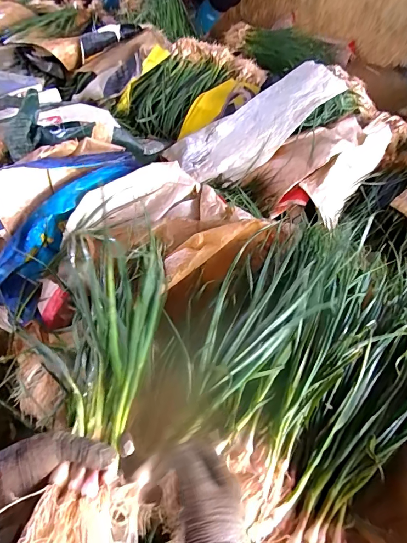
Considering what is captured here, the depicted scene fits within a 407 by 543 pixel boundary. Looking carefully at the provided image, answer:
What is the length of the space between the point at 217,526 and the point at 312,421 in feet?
0.96

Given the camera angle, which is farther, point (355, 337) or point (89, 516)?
point (355, 337)

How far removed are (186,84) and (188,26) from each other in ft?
2.98

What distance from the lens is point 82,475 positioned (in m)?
0.33

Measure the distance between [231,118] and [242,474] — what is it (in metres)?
1.11

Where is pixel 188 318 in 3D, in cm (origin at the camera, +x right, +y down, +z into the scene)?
(-2.5, 7.9, 60.9)

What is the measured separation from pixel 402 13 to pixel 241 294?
2.45 m

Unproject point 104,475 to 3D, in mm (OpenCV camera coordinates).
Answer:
(-91, 187, 334)

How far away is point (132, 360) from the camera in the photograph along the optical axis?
0.42 m

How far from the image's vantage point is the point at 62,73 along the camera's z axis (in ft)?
5.23

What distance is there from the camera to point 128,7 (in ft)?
7.41

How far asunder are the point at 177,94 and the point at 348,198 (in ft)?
2.42

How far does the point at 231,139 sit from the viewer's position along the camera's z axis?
113.1cm

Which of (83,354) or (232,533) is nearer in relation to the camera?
(232,533)

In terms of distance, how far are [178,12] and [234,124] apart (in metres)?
1.25

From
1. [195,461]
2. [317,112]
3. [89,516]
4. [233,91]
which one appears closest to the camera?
[89,516]

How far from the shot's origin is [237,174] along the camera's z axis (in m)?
1.15

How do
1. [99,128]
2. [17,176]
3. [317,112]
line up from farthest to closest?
[317,112], [99,128], [17,176]

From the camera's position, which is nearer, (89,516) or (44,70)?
(89,516)

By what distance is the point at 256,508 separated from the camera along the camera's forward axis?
44.4cm

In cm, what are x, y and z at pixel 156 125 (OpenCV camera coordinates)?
(-17.2, -53.5, 133.5)

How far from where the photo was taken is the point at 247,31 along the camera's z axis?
2391mm

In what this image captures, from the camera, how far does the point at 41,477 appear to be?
0.32 meters
